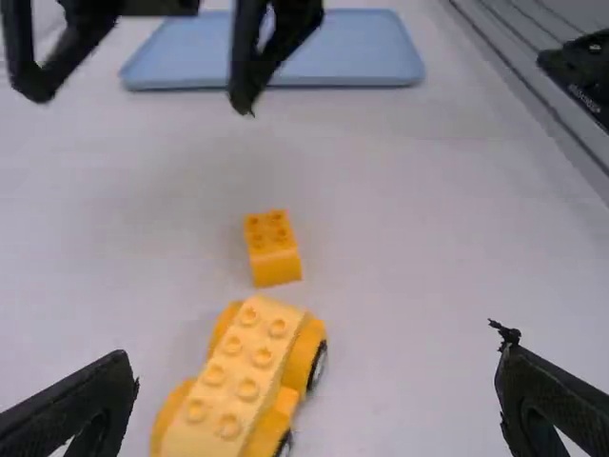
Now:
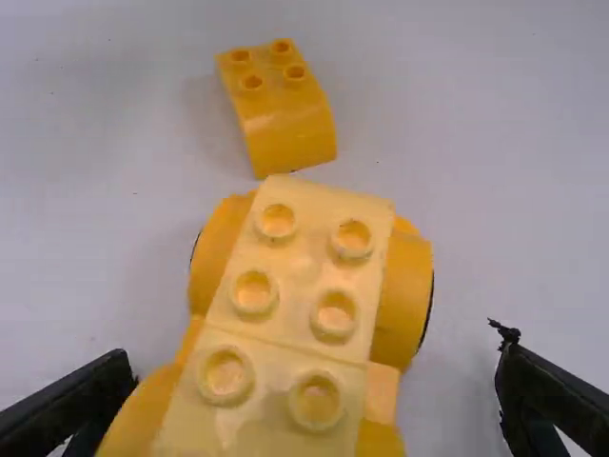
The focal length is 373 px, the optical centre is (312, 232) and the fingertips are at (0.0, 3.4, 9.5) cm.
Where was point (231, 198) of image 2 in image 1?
[234, 301]
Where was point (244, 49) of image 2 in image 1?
[256, 216]
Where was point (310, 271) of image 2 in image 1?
[258, 339]
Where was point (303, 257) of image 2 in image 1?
[256, 333]
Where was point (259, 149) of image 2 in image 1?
[258, 273]
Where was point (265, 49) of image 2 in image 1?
[267, 217]
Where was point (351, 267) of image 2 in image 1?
[275, 338]
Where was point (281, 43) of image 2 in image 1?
[277, 214]
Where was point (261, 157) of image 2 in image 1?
[258, 277]
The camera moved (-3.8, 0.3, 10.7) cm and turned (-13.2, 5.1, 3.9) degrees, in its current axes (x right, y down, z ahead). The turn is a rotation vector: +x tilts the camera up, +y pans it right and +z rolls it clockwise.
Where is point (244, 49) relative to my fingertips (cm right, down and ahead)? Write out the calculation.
Same point in image 1: (256, 216)
Lens distortion: small
Corrected for the turn = (256, 216) rotated by (13.2, -5.1, -3.9) degrees = (215, 132)
Disparity in y = 132 - 49 = 83 px
Pixels from centre = 132 - 232 = -100 px
Depth = (focal length * move down - pixels from centre * move ahead) / disparity = (373 * 0.3 - (-100) * 10.7) / 83 = (111.9 - (-1070)) / 83 = 1181.9 / 83 = 14.2 cm
Right of the camera = (x - centre x) * depth / focal length = (244 - 312) * 14.2 / 373 = -2.6 cm
Down from the camera = (y - centre y) * depth / focal length = (49 - 232) * 14.2 / 373 = -7.0 cm
Offset = (right, down, depth) - fingertips = (-2.6, -7.0, 14.2) - (0.0, 3.4, 9.5) = (-2.6, -10.4, 4.7) cm
Would the fingertips close on that exact spot? no
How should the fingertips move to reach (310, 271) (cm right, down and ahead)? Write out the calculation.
Same point in image 1: (258, 339)
Lens distortion: small
Corrected for the turn = (258, 339) rotated by (13.2, -5.1, -3.9) degrees = (231, 256)
Disparity in x = 231 - 310 = -79 px
Pixels from centre = 231 - 312 = -81 px
Depth = (focal length * move right - pixels from centre * move ahead) / disparity = (373 * (-3.8) - (-81) * 10.7) / (-79) = (-1417.4 - (-866.7)) / (-79) = -550.7 / (-79) = 7.0 cm
Right of the camera = (x - centre x) * depth / focal length = (310 - 312) * 7.0 / 373 = 0.0 cm
Down from the camera = (y - centre y) * depth / focal length = (271 - 232) * 7.0 / 373 = 0.7 cm
Offset = (right, down, depth) - fingertips = (0.0, 0.7, 7.0) - (0.0, 3.4, 9.5) = (0.0, -2.7, -2.5) cm
Would the fingertips close on that exact spot? no
